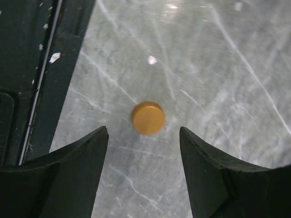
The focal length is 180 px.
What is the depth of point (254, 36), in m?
0.203
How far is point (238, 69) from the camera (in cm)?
21.5
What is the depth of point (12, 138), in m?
0.206
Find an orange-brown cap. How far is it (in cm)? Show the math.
Location: (148, 117)
Endpoints: (131, 118), (164, 118)
Apparent size = 164 - 131 = 33 px
True size: about 4.0 cm
Depth = focal length * true size / apparent size = 180 * 4.0 / 33 = 21.8 cm
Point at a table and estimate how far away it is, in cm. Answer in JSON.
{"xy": [218, 68], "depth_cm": 21.1}
